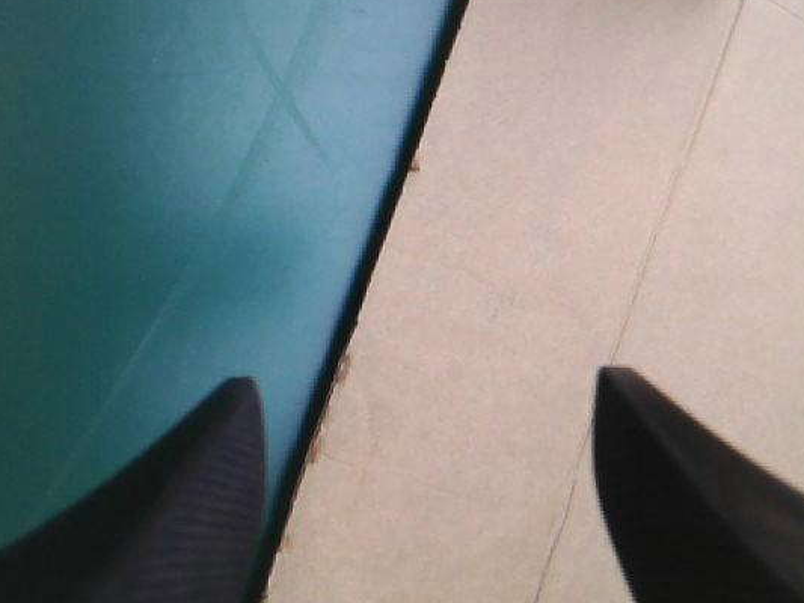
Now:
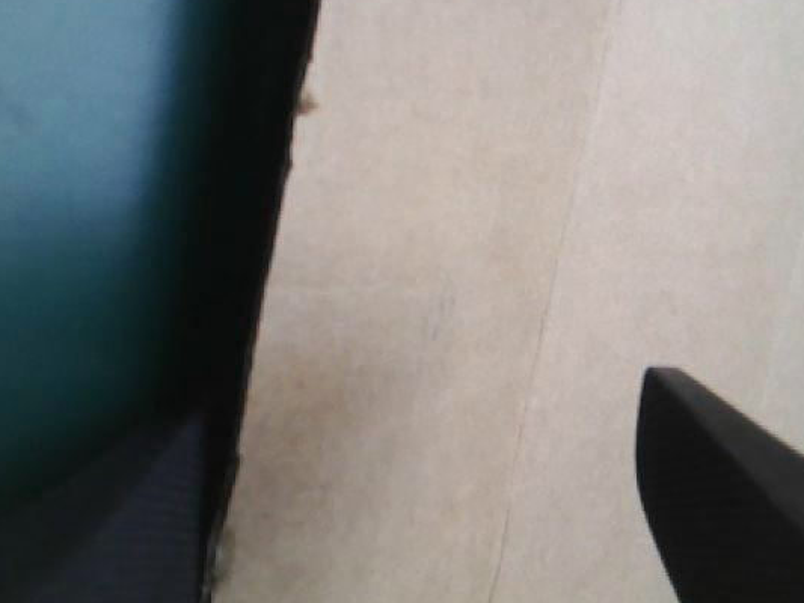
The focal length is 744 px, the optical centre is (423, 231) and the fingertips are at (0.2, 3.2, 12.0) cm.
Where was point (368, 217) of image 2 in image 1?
[449, 231]
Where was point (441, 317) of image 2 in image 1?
[501, 306]
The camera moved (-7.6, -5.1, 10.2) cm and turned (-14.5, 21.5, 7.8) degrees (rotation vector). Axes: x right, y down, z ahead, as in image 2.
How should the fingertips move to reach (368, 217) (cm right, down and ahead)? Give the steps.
Match in image 1: (449, 231)
Lens distortion: small
Without the rotation = (449, 231) rotated by (14.5, -21.5, -7.8) degrees = (140, 47)
Parallax in x = 140 - 368 = -228 px
Pixels from centre = 140 - 423 = -283 px
Depth = (focal length * move right - pixels from centre * move ahead) / parallax = (744 * (-7.6) - (-283) * 10.2) / (-228) = (-5654.4 - (-2886.6)) / (-228) = -2767.8 / (-228) = 12.1 cm
Right of the camera = (x - centre x) * depth / focal length = (368 - 423) * 12.1 / 744 = -0.9 cm
Down from the camera = (y - centre y) * depth / focal length = (217 - 231) * 12.1 / 744 = -0.2 cm
From the fingertips = (right, down, depth) - fingertips = (-0.9, -0.2, 12.1) - (0.2, 3.2, 12.0) = (-1.1, -3.4, 0.1) cm
Would closing now pinch that exact spot? no
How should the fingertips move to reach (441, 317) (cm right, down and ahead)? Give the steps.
Match in image 1: (501, 306)
Lens distortion: small
Without the rotation = (501, 306) rotated by (14.5, -21.5, -7.8) degrees = (212, 122)
Parallax in x = 212 - 441 = -229 px
Pixels from centre = 212 - 423 = -211 px
Depth = (focal length * move right - pixels from centre * move ahead) / parallax = (744 * (-7.6) - (-211) * 10.2) / (-229) = (-5654.4 - (-2152.2)) / (-229) = -3502.2 / (-229) = 15.3 cm
Right of the camera = (x - centre x) * depth / focal length = (441 - 423) * 15.3 / 744 = 0.4 cm
Down from the camera = (y - centre y) * depth / focal length = (317 - 231) * 15.3 / 744 = 1.8 cm
From the fingertips = (right, down, depth) - fingertips = (0.4, 1.8, 15.3) - (0.2, 3.2, 12.0) = (0.2, -1.4, 3.3) cm
Would closing now pinch that exact spot? no
